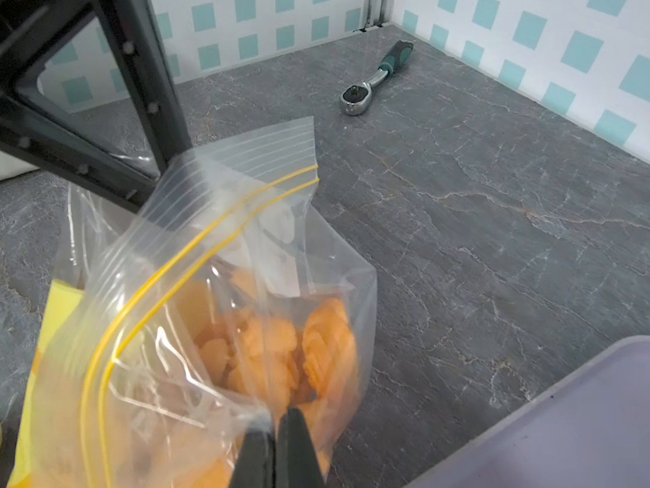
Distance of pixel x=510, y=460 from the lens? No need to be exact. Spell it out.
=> twenty-one centimetres
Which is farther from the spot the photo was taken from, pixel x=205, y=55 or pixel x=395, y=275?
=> pixel x=205, y=55
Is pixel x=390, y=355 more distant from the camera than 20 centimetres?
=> yes
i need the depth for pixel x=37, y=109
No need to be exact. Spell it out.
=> ten centimetres
